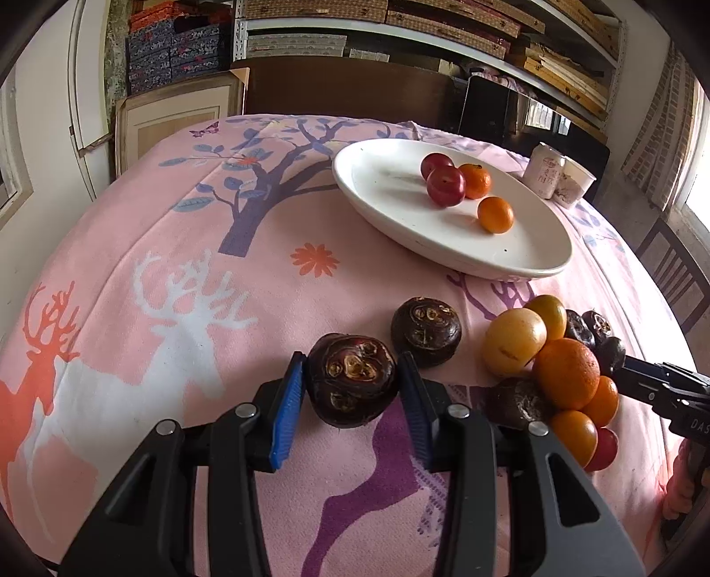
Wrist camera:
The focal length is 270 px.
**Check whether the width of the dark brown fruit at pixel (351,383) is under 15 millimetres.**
no

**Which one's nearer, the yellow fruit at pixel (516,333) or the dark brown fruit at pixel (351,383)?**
The dark brown fruit is nearer.

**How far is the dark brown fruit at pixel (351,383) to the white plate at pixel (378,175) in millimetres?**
roughly 244 millimetres

